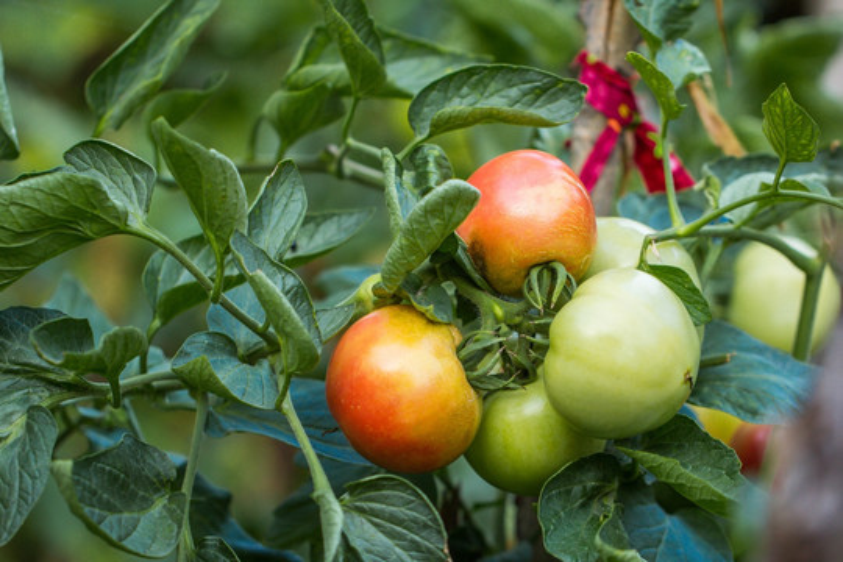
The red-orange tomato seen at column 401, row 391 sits 0.528m from the camera.
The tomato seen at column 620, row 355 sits 0.523m from the camera.
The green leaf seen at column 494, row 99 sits 0.605m from the camera.
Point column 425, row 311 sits 0.547m from the camera.
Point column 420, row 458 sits 0.541m from the camera.
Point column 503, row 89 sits 0.604m from the camera.
